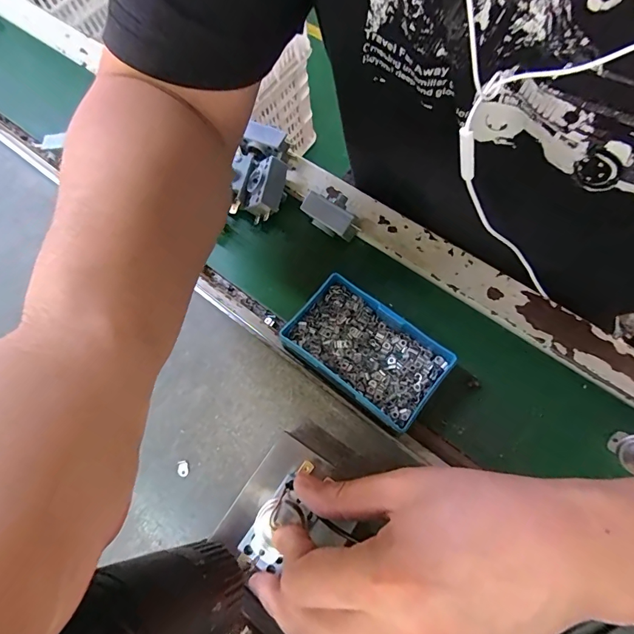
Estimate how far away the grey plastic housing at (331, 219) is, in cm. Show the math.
Edge pixels: (302, 200), (355, 233)
Real size ≈ 5.4 cm
Apparent size = √((355 - 302)² + (233 - 200)²) = 62 px
Focal length ≈ 400 px
Depth = focal length × real size / apparent size = 400 × 5.4 / 62 = 34.8 cm
